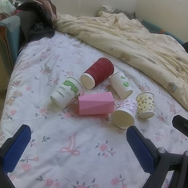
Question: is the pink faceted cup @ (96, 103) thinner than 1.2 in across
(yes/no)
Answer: no

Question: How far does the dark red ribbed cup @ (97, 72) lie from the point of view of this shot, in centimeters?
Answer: That's 38.8 cm.

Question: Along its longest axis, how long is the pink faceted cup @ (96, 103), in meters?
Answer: It's 0.100 m long.

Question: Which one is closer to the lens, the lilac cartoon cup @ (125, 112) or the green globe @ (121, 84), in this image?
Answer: Closer: the lilac cartoon cup

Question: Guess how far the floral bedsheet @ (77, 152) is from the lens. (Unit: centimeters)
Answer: Around 24.2 cm.

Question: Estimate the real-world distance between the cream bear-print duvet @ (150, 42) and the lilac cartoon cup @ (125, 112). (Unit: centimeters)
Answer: ~80.4 cm

